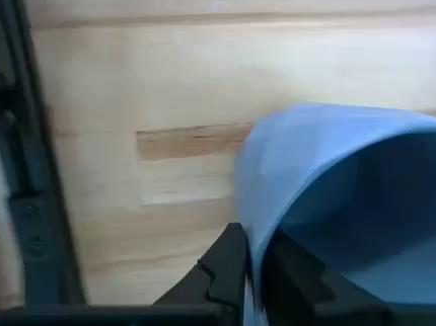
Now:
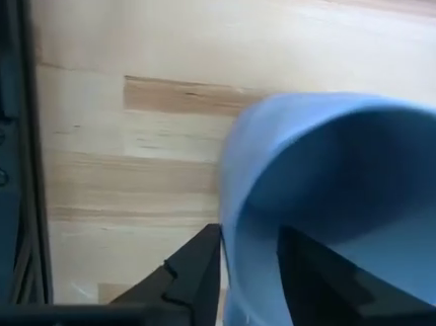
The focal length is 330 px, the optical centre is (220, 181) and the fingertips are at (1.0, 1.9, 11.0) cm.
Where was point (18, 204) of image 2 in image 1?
[58, 268]
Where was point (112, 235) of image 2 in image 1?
[146, 280]
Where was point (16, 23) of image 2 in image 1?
[34, 108]
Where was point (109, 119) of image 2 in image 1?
[126, 174]
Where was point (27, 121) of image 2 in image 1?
[54, 192]
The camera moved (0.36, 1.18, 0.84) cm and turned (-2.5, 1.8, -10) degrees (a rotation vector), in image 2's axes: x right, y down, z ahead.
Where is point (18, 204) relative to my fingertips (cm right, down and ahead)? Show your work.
Same point in image 1: (58, 268)
Lens distortion: small
Without the rotation = (58, 268) rotated by (2.5, -1.8, 10) degrees = (35, 224)
Shift in y = 224 − 204 = 20 px
Pixels from centre = 224 − 181 = 43 px
Depth = (focal length × move down − pixels from centre × move ahead) / shift = (330 × 1.18 − 43 × 0.84) / 20 = (389.4 − 36.12) / 20 = 353.28 / 20 = 17.7 cm
Right of the camera = (x − centre x) × depth / focal length = (18 − 220) × 17.7 / 330 = -10.8 cm
Down from the camera = (y − centre y) × depth / focal length = (204 − 181) × 17.7 / 330 = 1.2 cm
Offset = (right, down, depth) − fingertips = (-10.8, 1.2, 17.7) − (1.0, 1.9, 11.0) = (-11.8, -0.7, 6.7) cm
Between the fingers? no
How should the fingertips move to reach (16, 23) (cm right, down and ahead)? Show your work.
Same point in image 1: (34, 108)
Lens distortion: small
Without the rotation = (34, 108) rotated by (2.5, -1.8, 10) degrees = (35, 58)
Shift in y = 58 − 23 = 35 px
Pixels from centre = 58 − 181 = -123 px
Depth = (focal length × move down − pixels from centre × move ahead) / shift = (330 × 1.18 − (-123) × 0.84) / 35 = (389.4 − (-103.32)) / 35 = 492.72 / 35 = 14.1 cm
Right of the camera ≈ -8.9 cm
Down from the camera ≈ -6.9 cm
Offset = (right, down, depth) − fingertips = (-8.9, -6.9, 14.1) − (1.0, 1.9, 11.0) = (-9.9, -8.8, 3.1) cm
Between the fingers? no
